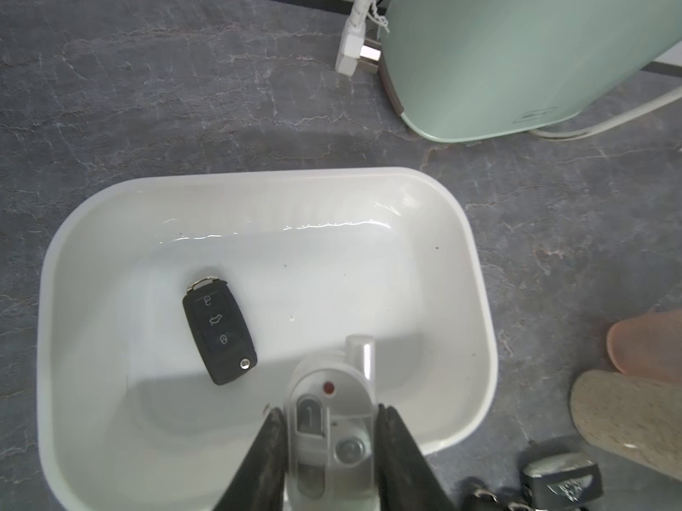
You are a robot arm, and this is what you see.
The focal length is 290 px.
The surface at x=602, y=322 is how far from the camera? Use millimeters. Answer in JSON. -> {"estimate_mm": 296}
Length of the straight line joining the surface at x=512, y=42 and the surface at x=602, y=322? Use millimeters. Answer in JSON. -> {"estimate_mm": 269}
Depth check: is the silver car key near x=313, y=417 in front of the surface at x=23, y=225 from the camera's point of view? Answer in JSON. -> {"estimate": true}
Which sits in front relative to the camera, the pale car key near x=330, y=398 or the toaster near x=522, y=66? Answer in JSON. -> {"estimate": "pale car key"}
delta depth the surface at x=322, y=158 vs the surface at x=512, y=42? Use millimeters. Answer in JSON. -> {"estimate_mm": 73}
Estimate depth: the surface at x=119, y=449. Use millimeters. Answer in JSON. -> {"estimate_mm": 169}
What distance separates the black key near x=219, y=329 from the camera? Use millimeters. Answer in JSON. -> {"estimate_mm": 191}
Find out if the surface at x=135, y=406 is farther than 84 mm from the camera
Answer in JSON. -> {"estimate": true}
